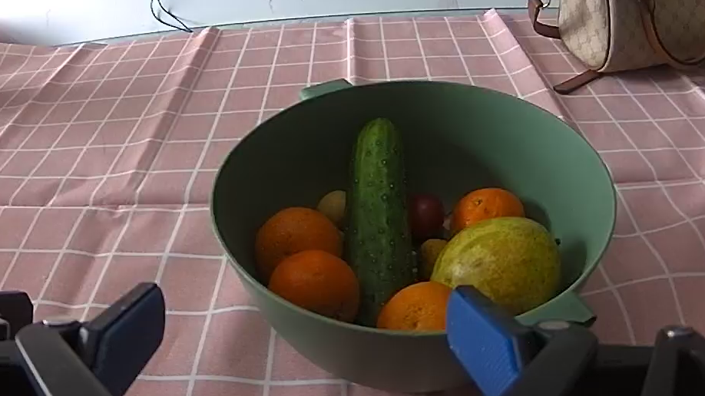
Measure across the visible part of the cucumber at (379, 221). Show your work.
Actual span ≈ 3.3 cm
Edge pixels: (345, 226), (409, 218)
Span in pixels = sqrt((409 - 345)^2 + (226 - 218)^2) = 64 px
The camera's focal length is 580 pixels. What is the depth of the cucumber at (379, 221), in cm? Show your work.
Depth = focal length * actual span / span in pixels = 580 * 3.3 / 64 = 29.9 cm
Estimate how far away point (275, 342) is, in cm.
29.1
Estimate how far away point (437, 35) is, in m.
0.610
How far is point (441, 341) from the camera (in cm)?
19.4
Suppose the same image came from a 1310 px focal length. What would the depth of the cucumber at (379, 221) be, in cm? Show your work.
Depth = focal length * actual span / span in pixels = 1310 * 3.3 / 64 = 67.5 cm
